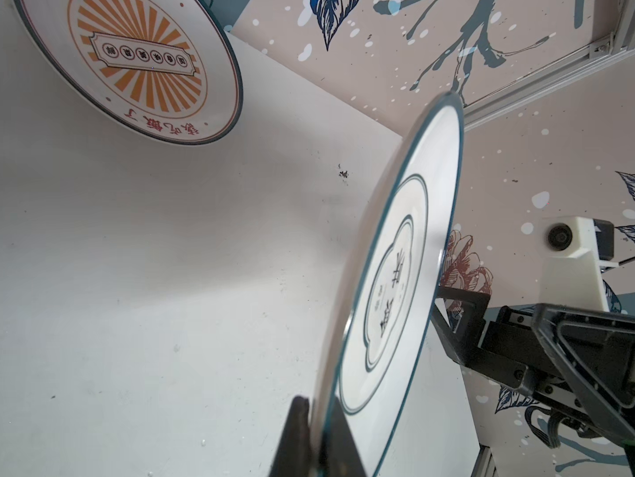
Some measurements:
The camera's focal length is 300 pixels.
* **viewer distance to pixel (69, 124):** 205 millimeters
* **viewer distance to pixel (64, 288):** 182 millimeters
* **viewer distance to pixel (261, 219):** 326 millimeters
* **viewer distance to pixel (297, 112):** 424 millimeters
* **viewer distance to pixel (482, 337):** 283 millimeters
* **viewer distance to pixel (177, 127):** 261 millimeters
